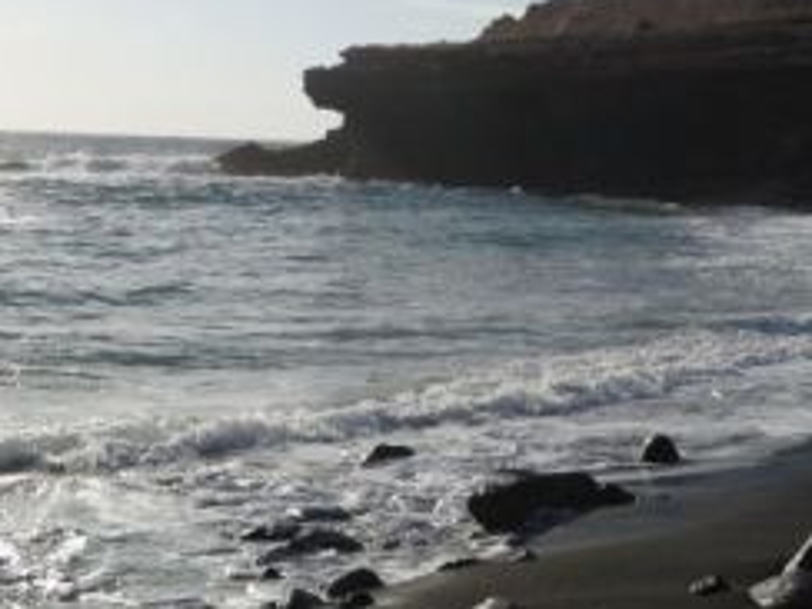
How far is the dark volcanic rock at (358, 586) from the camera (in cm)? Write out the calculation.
Edges: (324, 591), (384, 583)
Physical size ≈ 26.6 cm
Size in pixels = √((384 − 324)² + (591 − 583)²) = 61 px
Focal length ≈ 1620 px
Depth = focal length × physical size / size in pixels = 1620 × 26.6 / 61 = 706.4 cm
